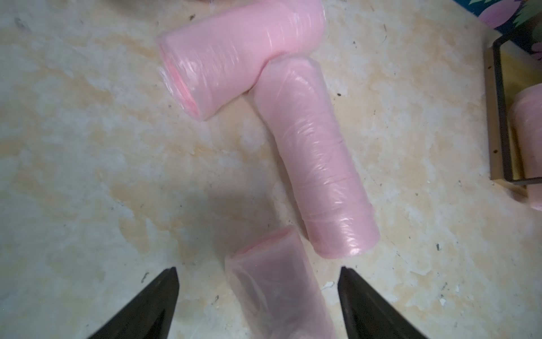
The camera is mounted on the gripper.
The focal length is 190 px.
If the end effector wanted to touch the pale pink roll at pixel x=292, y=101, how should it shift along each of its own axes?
2.2cm to the right, 6.8cm up, 8.1cm forward
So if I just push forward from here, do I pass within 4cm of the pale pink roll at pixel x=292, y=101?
nope
